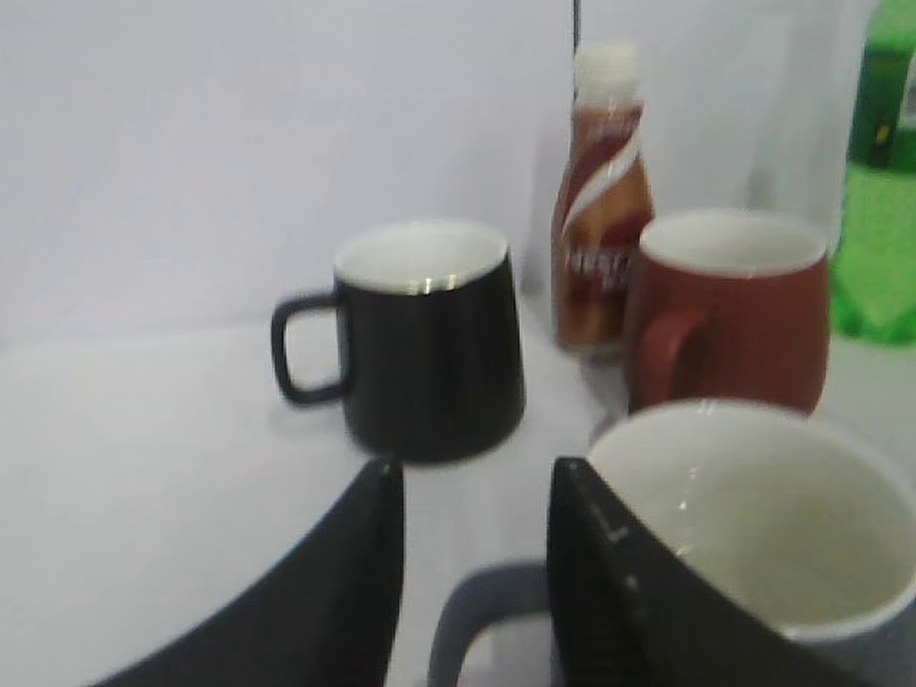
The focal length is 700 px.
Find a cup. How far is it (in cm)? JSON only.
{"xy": [431, 387], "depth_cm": 29.8}
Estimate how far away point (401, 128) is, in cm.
43.1
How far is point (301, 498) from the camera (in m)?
0.298
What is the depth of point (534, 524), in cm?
27.4
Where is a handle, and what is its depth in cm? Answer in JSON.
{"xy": [660, 349], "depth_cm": 27.6}
